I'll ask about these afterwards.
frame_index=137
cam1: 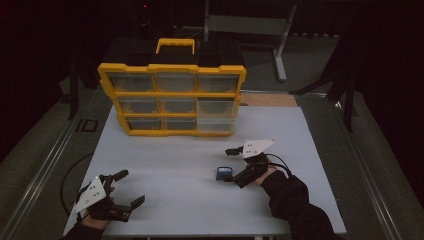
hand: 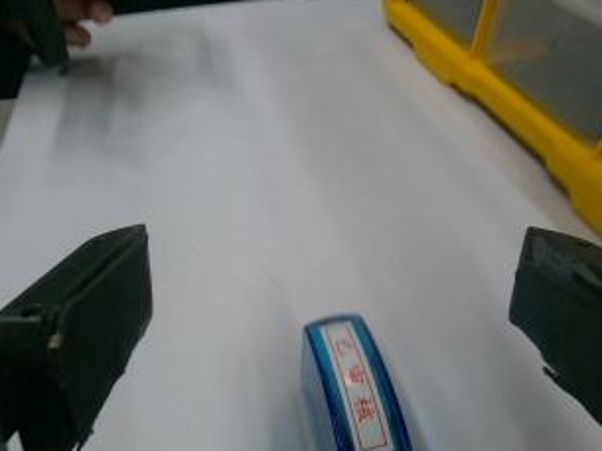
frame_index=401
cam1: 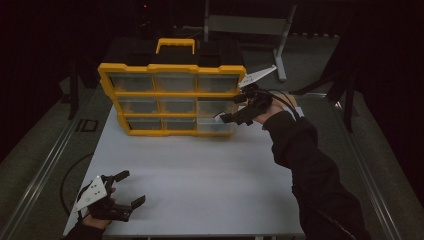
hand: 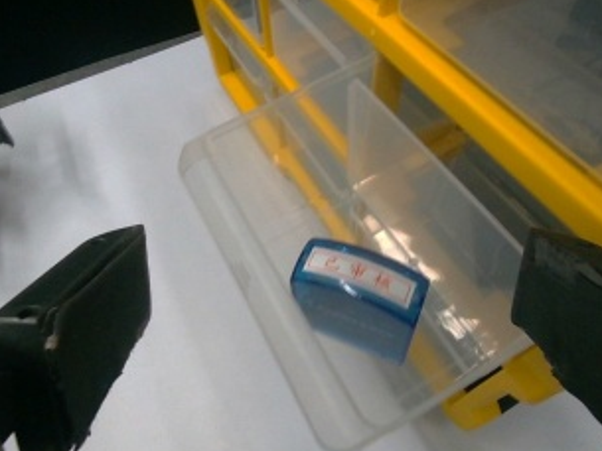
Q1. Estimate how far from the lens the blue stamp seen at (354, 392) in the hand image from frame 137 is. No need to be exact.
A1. 5 inches.

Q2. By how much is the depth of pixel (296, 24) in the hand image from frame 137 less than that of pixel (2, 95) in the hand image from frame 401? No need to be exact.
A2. 31 inches.

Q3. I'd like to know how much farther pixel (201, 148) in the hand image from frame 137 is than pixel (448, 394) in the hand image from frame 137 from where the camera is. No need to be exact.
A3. 5 inches.

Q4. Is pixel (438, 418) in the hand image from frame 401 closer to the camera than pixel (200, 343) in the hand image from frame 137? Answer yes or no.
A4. No.

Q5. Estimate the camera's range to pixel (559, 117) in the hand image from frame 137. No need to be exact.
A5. 10 inches.

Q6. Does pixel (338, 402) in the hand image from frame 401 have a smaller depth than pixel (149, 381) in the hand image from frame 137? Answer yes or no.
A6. Yes.

